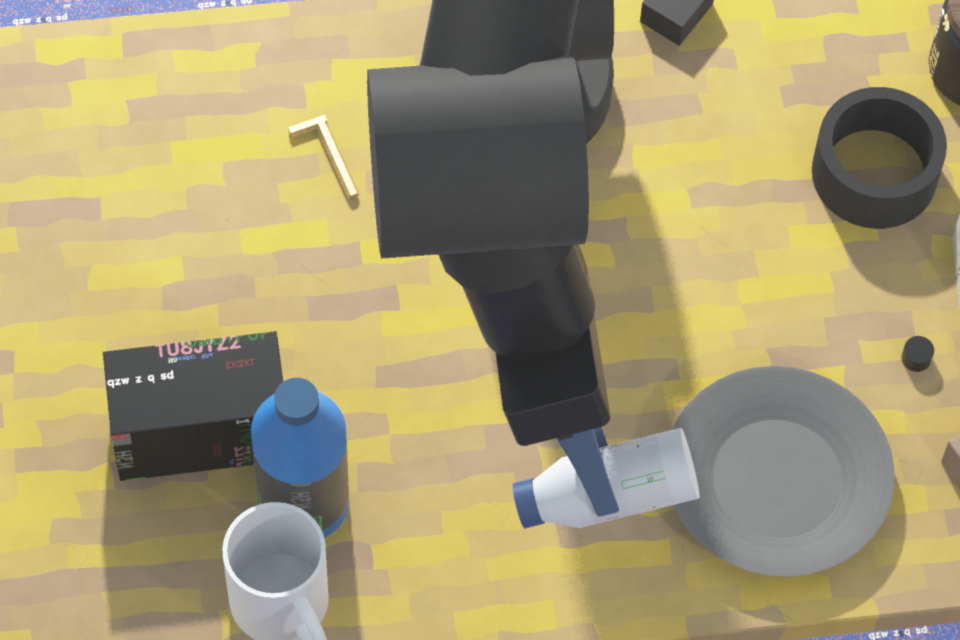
Question: what is distance of the cap @ (917,353) to the camera
Give it in feet. Digits only.
Answer: 7.7

Question: Estimate depth: the plate @ (784,471). Give it in feet. Digits only.
Answer: 7.6

Question: Estimate, in the real 3D scene, the distance from the plate @ (784,471) to the bottle @ (302,453). Give it in feet. Digits only.
Answer: 1.2

Question: Give me the range from the camera to the surface at (96,403). Give it in feet. Digits only.
Answer: 7.6

Question: Work out how far the bottle @ (302,453) is from the camera's viewpoint. Give it in feet. Digits only.
Answer: 7.1

Question: So how far away from us is the surface at (400,630) in this picture (feet)? Digits only.
Answer: 7.4

Question: Tell me if the surface at (271,97) is nearer to the camera than 3 feet.
Answer: No.

Question: Depth reading at the surface at (656,327) (feet)? Digits only.
Answer: 7.8

